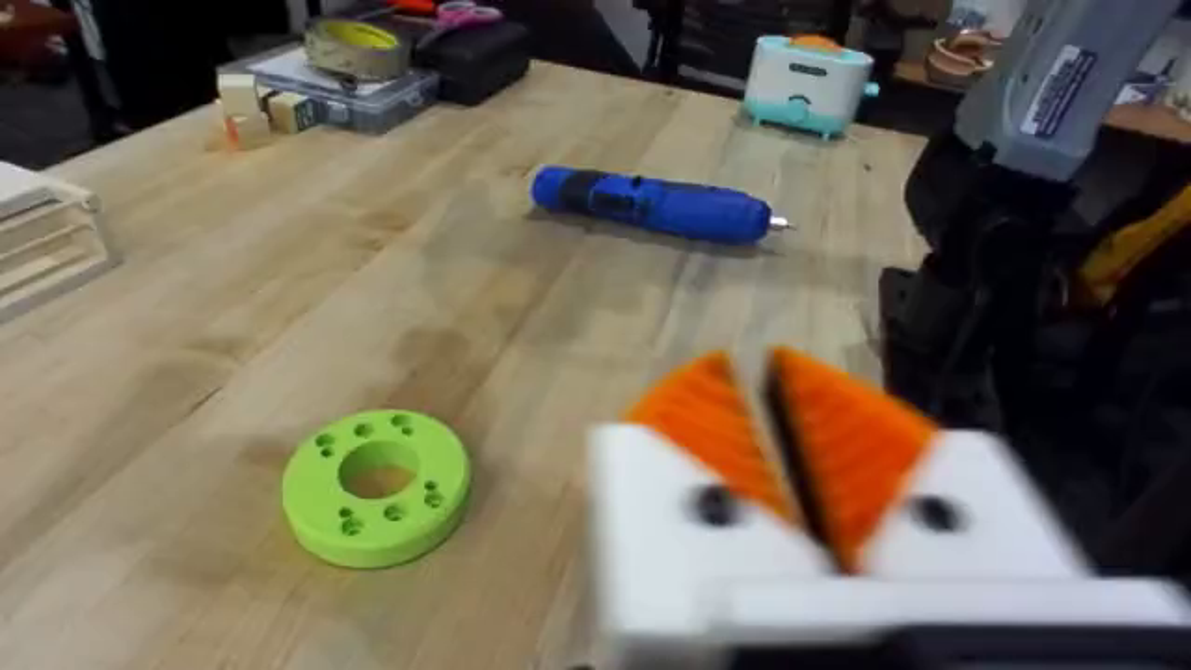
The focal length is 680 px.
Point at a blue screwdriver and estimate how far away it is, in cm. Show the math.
Position in the image: (700, 213)
Edges: (532, 188), (788, 225)
Span in pixels = sqrt((788 - 532)^2 + (225 - 188)^2) = 259 px
Physical span ≈ 23.0 cm
Distance = focal length * physical span / span in pixels = 680 * 23.0 / 259 = 60.4 cm
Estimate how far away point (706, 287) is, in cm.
52.8
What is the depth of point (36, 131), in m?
2.548
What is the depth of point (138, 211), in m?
0.535
